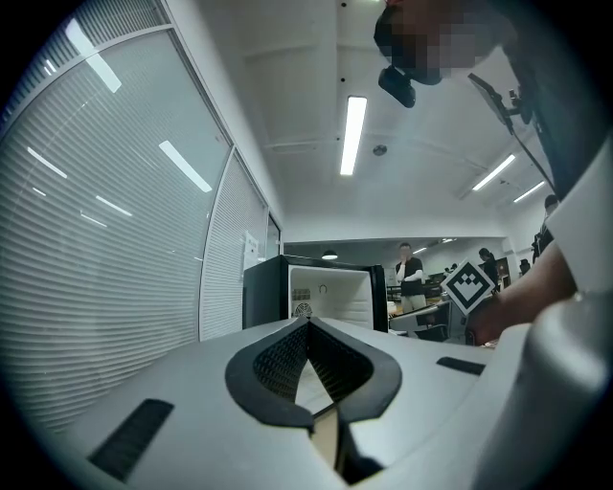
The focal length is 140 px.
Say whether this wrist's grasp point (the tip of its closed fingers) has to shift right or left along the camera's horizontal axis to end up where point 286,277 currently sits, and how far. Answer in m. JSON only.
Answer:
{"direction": "left", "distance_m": 0.054}

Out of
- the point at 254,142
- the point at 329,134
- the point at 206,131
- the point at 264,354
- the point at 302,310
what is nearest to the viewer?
the point at 264,354

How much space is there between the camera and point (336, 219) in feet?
10.458

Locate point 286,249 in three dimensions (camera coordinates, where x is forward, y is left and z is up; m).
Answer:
(3.824, 0.525, -0.030)

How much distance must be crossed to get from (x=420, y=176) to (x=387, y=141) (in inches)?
58.82

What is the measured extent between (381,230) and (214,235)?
319.9cm

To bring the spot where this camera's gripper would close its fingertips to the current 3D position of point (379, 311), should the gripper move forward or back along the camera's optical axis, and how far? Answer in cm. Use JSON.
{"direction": "forward", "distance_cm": 40.1}

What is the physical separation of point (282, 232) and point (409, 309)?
2.800m

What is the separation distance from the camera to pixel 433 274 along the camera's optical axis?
3.967m

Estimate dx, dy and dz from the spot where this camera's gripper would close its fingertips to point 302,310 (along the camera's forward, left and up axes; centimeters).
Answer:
(45.2, 2.6, -20.0)

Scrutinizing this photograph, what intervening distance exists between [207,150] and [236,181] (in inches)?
17.90

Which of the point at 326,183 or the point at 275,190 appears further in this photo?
the point at 326,183

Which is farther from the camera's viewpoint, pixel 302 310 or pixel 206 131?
pixel 206 131

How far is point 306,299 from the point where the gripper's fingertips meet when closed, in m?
0.516

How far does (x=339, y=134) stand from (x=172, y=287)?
9.858ft

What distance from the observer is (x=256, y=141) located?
5.381 ft

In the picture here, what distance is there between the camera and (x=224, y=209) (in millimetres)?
1071

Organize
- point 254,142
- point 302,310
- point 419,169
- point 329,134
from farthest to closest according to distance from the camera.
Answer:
point 419,169 → point 329,134 → point 254,142 → point 302,310

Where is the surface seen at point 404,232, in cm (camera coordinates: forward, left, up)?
(302.0, -229.1, 37.9)

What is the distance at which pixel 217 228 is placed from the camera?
3.218ft

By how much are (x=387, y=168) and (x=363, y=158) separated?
69.5cm

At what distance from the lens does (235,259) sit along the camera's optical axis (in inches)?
47.46

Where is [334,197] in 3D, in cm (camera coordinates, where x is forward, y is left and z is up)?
(328.0, -65.9, 119.3)

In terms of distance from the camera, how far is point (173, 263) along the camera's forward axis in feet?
1.943

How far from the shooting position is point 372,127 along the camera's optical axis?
2.008 meters

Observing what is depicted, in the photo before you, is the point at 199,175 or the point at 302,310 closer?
the point at 302,310

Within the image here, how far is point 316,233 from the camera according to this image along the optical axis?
10.364 feet
